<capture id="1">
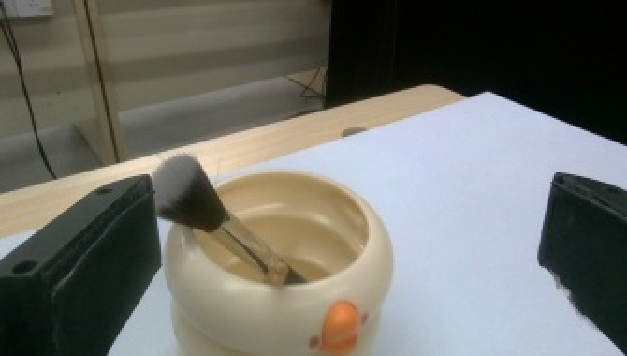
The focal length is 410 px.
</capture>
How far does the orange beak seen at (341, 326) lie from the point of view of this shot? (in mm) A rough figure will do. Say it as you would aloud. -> One hundred fifty-one millimetres.
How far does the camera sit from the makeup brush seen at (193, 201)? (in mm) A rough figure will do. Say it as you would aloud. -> One hundred sixty-two millimetres.
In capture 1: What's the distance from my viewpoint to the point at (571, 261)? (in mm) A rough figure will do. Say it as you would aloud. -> Eighty-six millimetres.
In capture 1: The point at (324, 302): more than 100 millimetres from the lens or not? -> Yes.
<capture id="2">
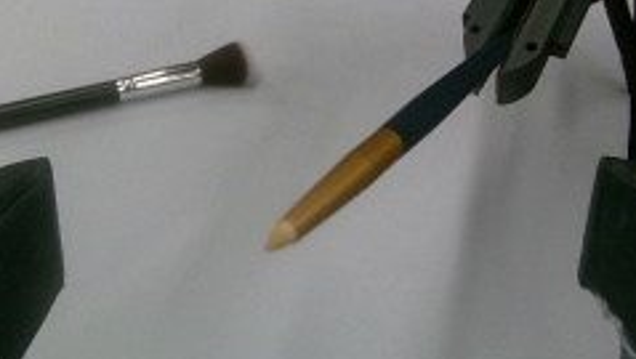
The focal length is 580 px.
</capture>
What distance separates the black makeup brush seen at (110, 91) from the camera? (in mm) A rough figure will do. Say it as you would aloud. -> Two hundred ninety millimetres.
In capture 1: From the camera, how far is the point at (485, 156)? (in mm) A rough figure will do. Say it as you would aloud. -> Four hundred fifty-three millimetres.
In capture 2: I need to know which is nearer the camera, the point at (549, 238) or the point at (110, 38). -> The point at (549, 238).
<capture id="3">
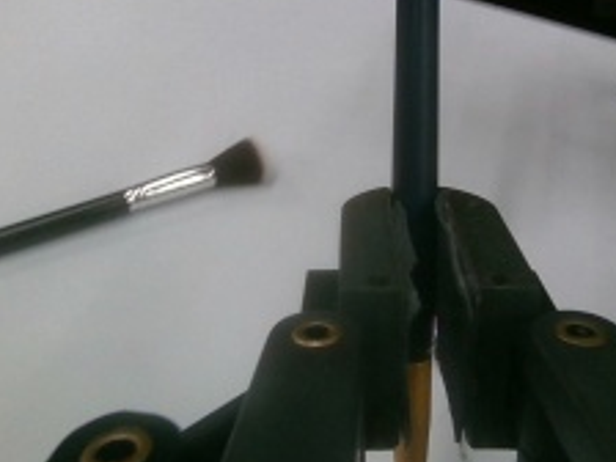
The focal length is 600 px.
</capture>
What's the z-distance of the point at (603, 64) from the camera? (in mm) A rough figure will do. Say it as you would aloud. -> Four hundred forty millimetres.
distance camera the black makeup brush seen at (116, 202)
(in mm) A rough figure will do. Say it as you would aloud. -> Three hundred five millimetres.
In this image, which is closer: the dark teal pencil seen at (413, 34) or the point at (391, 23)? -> The dark teal pencil seen at (413, 34).
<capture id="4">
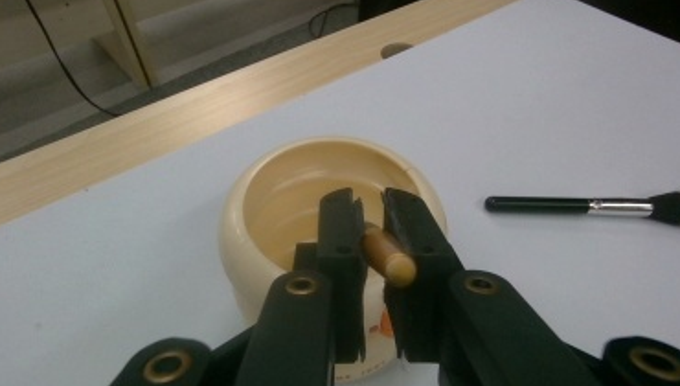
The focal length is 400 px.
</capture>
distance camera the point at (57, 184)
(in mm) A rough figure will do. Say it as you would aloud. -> Three hundred twenty-six millimetres.
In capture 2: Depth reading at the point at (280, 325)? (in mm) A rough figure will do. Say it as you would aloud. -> Two hundred thirty millimetres.
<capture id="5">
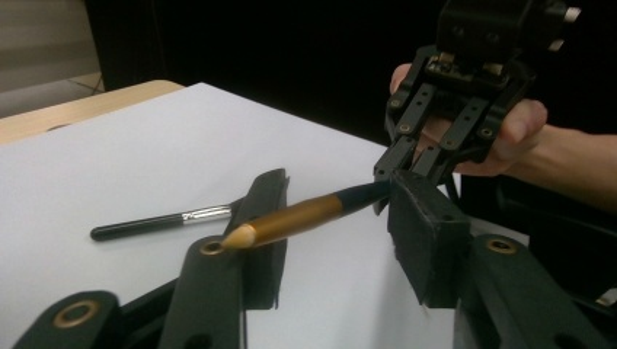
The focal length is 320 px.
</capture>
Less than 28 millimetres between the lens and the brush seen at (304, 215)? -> No.
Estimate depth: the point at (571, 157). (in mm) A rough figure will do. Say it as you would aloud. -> Two hundred eighty-nine millimetres.
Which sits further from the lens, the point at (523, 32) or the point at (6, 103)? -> The point at (6, 103).
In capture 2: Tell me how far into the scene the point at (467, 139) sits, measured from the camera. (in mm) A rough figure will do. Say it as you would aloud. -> Three hundred twenty-two millimetres.
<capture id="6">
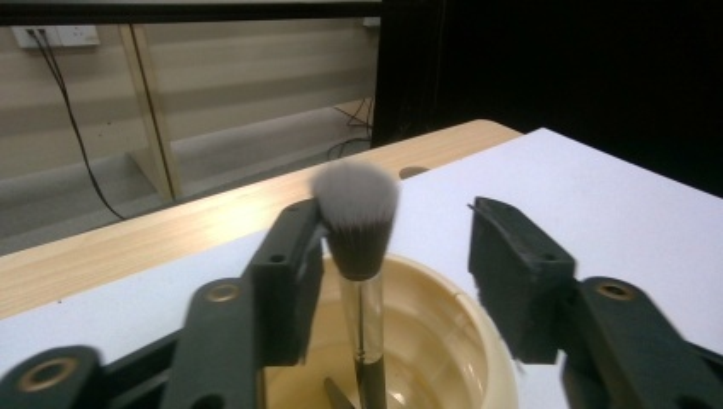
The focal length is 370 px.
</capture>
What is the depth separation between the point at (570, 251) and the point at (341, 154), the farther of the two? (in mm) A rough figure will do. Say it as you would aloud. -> One thousand five hundred fifty-eight millimetres.
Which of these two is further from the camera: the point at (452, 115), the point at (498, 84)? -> The point at (452, 115).
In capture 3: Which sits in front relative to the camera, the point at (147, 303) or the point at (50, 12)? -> The point at (147, 303).
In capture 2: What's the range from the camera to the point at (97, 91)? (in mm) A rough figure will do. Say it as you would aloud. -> Two hundred eighty-eight millimetres.
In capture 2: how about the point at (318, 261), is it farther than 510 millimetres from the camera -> No.
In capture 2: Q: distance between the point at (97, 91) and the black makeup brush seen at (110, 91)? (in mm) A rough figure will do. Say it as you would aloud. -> Seven millimetres.
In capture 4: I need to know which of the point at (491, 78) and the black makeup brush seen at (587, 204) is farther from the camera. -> The point at (491, 78).
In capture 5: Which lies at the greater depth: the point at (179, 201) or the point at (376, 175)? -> The point at (179, 201).
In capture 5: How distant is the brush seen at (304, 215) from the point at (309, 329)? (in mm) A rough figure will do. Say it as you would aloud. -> Two hundred five millimetres.
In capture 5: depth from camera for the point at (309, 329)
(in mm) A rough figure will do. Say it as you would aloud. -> Two hundred forty-one millimetres.
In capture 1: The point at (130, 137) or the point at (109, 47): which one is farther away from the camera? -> The point at (130, 137).
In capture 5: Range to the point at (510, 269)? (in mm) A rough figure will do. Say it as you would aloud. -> Sixty millimetres.
